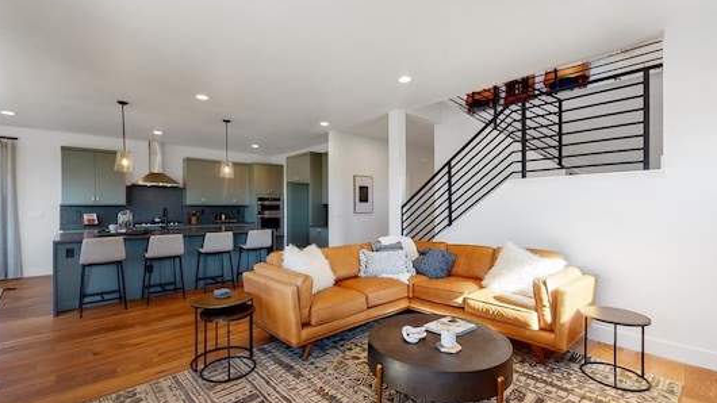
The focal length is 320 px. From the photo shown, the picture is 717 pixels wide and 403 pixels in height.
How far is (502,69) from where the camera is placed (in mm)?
3493

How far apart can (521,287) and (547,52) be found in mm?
2239

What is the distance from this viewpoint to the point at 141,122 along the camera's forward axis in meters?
5.37

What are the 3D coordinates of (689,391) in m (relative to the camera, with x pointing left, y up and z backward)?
(-2.35, -1.35, -2.31)

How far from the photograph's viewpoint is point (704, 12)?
102 inches

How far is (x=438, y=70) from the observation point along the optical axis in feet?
11.5

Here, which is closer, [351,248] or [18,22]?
[18,22]

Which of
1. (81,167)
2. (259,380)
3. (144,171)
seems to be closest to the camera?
(259,380)

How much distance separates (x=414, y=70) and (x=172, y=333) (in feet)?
12.3

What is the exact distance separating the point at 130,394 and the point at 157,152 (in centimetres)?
584

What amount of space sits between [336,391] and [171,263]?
363 centimetres

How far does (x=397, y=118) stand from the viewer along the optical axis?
491cm

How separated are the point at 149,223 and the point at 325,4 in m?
6.50

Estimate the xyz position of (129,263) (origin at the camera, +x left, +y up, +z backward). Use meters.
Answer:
(3.17, -0.85, -4.38)

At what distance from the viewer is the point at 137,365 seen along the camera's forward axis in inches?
103

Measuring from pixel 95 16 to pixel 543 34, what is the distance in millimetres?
3530

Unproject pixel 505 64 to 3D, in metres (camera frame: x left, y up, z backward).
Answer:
(-1.51, 1.41, -3.35)

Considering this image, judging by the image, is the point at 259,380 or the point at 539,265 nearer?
the point at 259,380

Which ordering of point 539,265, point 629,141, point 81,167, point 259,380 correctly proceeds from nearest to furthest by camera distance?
point 259,380 < point 539,265 < point 629,141 < point 81,167

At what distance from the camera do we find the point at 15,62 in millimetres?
3101

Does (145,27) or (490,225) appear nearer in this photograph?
(145,27)

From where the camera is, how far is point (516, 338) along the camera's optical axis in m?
2.75

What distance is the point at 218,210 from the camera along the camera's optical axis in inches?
314
